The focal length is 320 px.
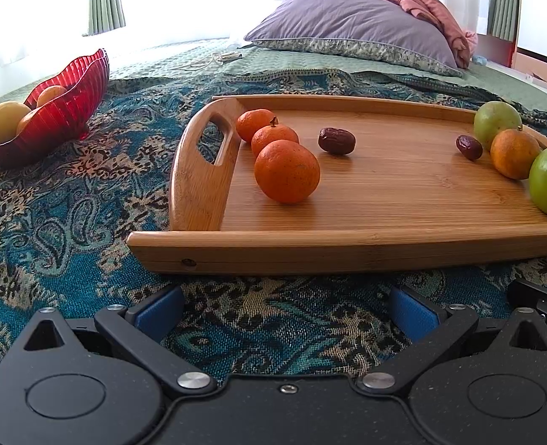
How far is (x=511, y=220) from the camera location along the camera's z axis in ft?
0.59

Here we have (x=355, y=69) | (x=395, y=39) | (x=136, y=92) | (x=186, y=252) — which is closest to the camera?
(x=186, y=252)

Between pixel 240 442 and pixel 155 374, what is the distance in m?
0.03

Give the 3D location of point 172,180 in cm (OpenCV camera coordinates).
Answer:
(-5.9, -2.4, 17.8)

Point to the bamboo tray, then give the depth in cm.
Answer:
(374, 248), 14.4 cm

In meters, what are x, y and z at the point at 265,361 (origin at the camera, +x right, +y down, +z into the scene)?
(-0.004, 0.057, 0.120)

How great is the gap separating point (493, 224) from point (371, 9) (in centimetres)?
90.5

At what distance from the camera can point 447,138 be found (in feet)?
0.96

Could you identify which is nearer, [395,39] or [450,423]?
[450,423]

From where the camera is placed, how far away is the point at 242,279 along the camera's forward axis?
0.16 metres

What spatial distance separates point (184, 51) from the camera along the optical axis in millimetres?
1019

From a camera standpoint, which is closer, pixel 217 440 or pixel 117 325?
pixel 217 440

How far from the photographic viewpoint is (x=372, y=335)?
12.8cm

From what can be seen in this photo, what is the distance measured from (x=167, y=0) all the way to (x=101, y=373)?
1.77m

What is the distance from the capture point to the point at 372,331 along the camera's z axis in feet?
0.42

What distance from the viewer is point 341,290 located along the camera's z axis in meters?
0.15

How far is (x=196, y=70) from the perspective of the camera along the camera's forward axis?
2.162 ft

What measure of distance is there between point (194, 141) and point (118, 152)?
12.0 cm
